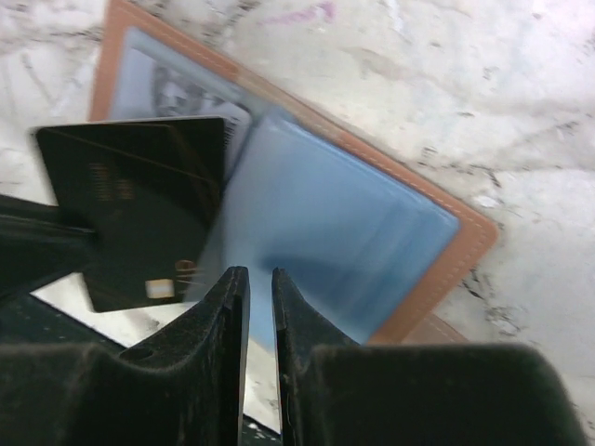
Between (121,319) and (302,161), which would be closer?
(302,161)

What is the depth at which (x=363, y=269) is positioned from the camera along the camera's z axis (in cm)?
14.4

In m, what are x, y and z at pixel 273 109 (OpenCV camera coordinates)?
(-0.009, -0.040, 0.142)

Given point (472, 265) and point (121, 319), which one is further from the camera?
point (121, 319)

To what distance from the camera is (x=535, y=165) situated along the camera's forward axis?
0.389 ft

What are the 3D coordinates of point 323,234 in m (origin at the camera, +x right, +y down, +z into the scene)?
(0.009, 0.004, 0.143)

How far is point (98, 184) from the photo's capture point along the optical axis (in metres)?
0.120

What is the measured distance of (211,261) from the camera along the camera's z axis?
0.515ft

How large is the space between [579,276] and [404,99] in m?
0.075

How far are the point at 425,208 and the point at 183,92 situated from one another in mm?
94

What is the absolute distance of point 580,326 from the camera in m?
0.130

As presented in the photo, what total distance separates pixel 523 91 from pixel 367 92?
0.141 ft

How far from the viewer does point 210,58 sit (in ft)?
0.474

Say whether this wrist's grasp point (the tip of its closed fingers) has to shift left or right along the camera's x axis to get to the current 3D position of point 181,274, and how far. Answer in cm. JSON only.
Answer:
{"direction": "left", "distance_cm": 3.1}

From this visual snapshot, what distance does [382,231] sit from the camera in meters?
0.137

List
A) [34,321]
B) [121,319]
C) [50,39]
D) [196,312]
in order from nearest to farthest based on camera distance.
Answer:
[196,312] → [50,39] → [121,319] → [34,321]

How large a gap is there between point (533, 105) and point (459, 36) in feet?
0.090

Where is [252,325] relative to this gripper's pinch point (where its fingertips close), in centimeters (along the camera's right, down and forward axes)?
(-0.6, 2.5, 2.8)

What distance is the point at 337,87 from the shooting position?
0.132 m

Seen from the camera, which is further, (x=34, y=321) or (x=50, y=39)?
(x=34, y=321)

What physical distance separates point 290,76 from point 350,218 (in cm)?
5.2

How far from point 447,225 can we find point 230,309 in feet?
0.240

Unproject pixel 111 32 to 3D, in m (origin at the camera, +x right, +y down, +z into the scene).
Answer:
(-0.074, -0.076, 0.156)

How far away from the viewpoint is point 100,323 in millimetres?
237

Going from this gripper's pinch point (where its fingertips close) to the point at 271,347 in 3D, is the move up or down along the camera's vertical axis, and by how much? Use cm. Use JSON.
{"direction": "down", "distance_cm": 3.7}

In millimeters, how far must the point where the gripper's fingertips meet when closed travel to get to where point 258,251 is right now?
10

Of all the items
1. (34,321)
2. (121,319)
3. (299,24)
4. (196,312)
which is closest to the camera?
(196,312)
